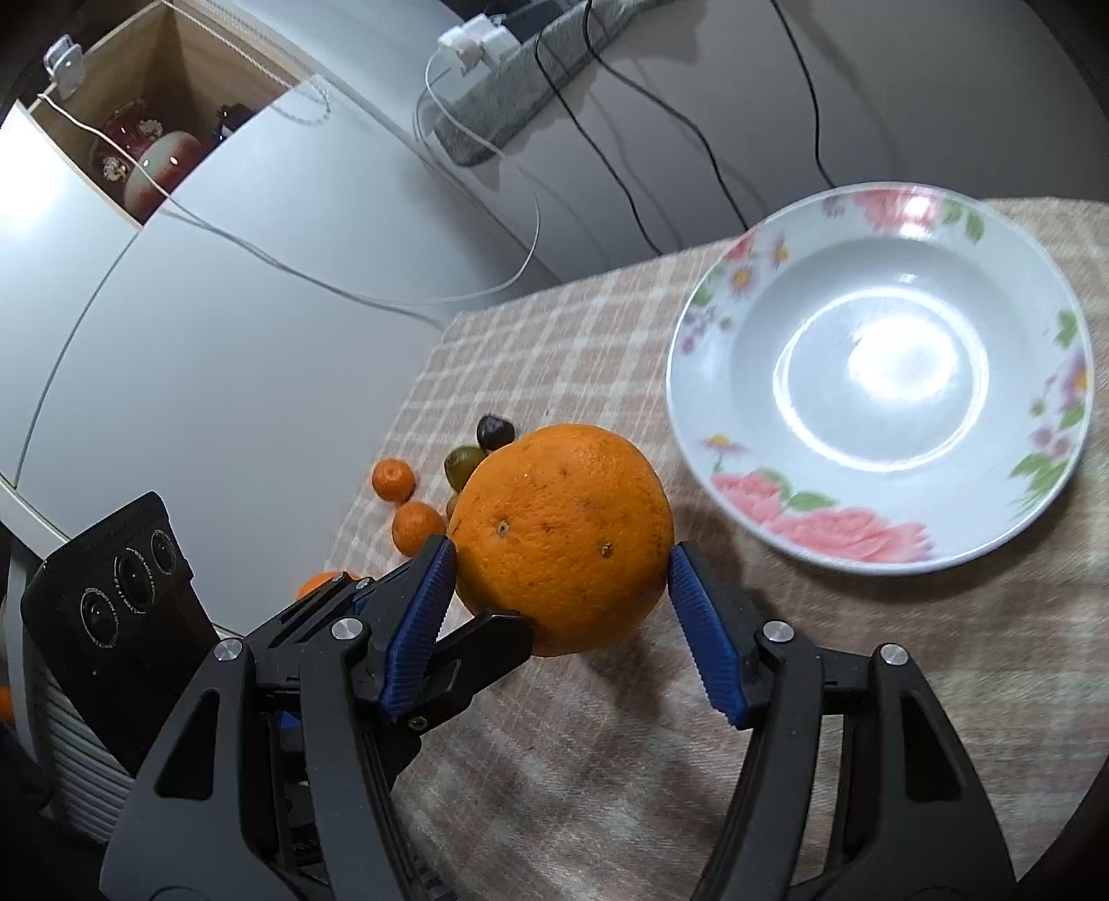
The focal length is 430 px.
(1) Not the length, the width: how wide is the large orange at (560,530) (m)?
Solution: Approx. 0.063 meters.
(2) Could you estimate how far the large orange at (560,530) is from the camera (m)?
Solution: Approx. 0.109 meters.
(3) Judging from the image, how far is the glazed china plate at (879,396) from the large orange at (560,530) (m)?
Solution: Approx. 0.128 meters.
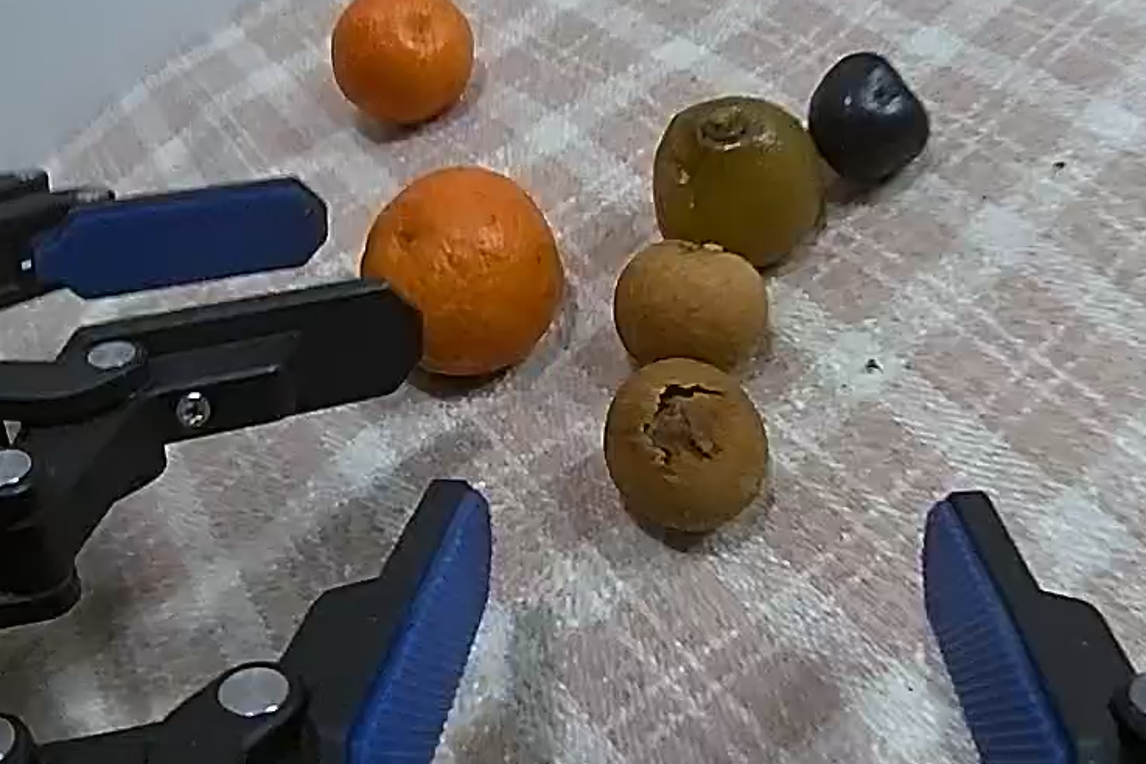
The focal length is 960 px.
(4) Not the length, the width: how wide is the small brown cracked fruit at (686,444) (m)?
Solution: Approx. 0.024 meters.
(5) Could you estimate how far the dark fruit at (866,120) is from the camera (m)?
Solution: Approx. 0.182 meters.
(6) Judging from the image, how far is the dark fruit at (866,120) from the small brown cracked fruit at (686,444) (m)?
Solution: Approx. 0.077 meters.
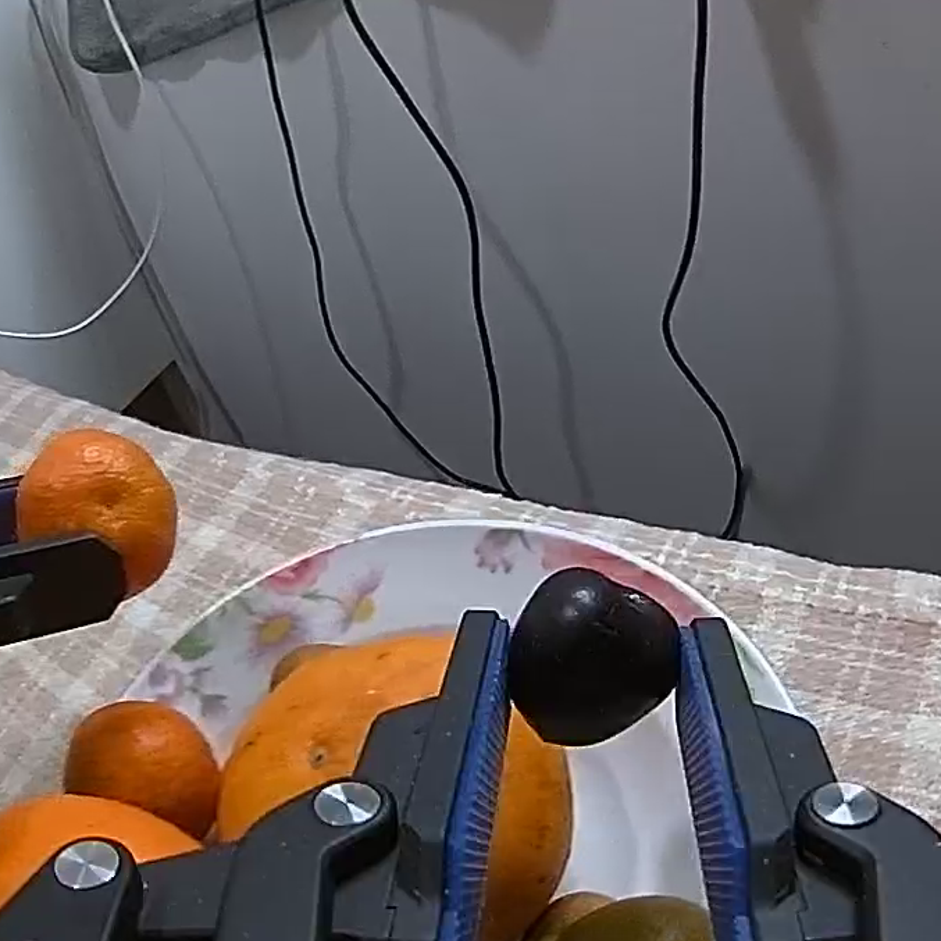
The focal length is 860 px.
(7) Not the length, the width: how wide is the small dark fruit at (595,648) (m)?
Solution: Approx. 0.023 meters.
(8) Could you estimate how far the small dark fruit at (595,648) is from the camera (m)?
Solution: Approx. 0.112 meters.
(9) Judging from the image, how far is the big orange at (102,484) from the small dark fruit at (595,648) (m)?
Solution: Approx. 0.110 meters.
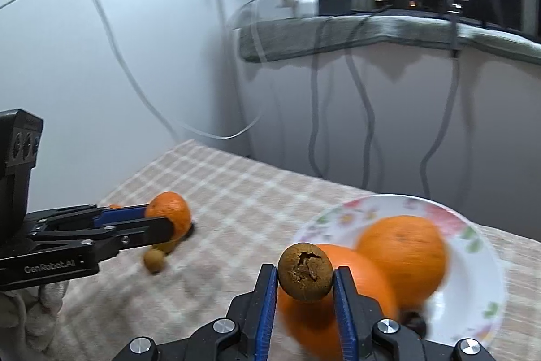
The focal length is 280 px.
(10) Not the length, the width: how wide is the small brownish-yellow fruit at (303,265) (m)?
Solution: Approx. 0.023 meters.
(11) Could you estimate how far the floral plate at (468,306) is from the camera (m)?
Solution: Approx. 0.173 meters.
(12) Judging from the image, how far is the small brownish-yellow fruit at (303,265) from the floral plate at (468,306) (m)?
Solution: Approx. 0.149 meters.
